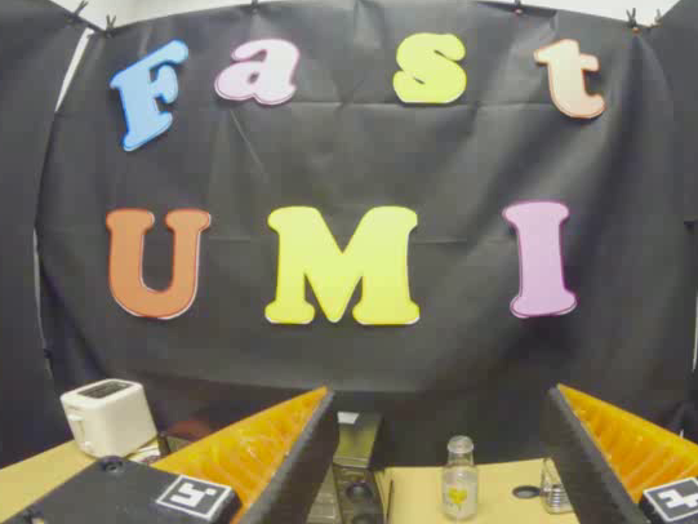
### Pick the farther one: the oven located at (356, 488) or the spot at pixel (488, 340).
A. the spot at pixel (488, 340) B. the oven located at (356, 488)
A

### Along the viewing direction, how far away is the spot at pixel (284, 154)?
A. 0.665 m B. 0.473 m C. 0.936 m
C

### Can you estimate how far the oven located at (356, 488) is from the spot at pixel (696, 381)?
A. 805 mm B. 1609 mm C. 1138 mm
A

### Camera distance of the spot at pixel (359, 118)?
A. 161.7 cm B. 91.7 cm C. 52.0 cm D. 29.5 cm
B

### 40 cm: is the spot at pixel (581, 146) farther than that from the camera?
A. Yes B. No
A

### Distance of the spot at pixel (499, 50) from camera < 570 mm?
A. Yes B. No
B

